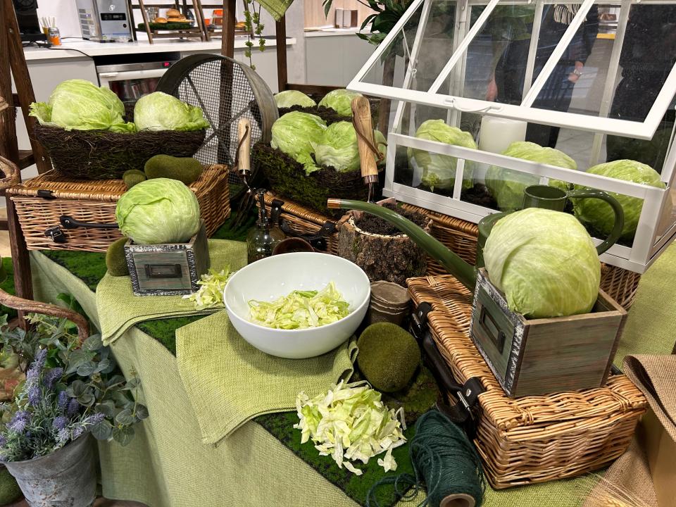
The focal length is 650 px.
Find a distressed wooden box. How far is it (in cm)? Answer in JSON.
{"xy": [544, 343], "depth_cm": 76.4}
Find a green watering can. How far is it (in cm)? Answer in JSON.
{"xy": [486, 225], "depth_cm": 93.5}
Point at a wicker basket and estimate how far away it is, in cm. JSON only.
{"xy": [528, 419], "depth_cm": 75.9}
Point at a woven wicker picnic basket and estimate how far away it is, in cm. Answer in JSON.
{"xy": [468, 253], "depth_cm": 113.3}
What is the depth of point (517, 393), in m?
0.79
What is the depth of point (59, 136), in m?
1.24
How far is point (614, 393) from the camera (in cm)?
79.7
